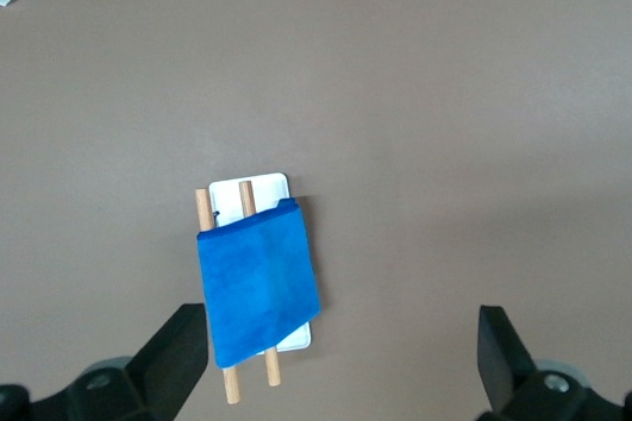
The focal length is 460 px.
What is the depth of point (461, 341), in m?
0.632
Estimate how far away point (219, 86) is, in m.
0.633
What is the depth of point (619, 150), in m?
0.635
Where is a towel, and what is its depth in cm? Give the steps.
Position in the image: (261, 291)
Edges: (245, 218), (270, 346)
Size in the image = sqrt((270 - 245)^2 + (346 - 218)^2) = 130 px
Actual size: about 15.1 cm
Distance = focal length * actual size / size in the image = 460 * 15.1 / 130 = 53.4 cm
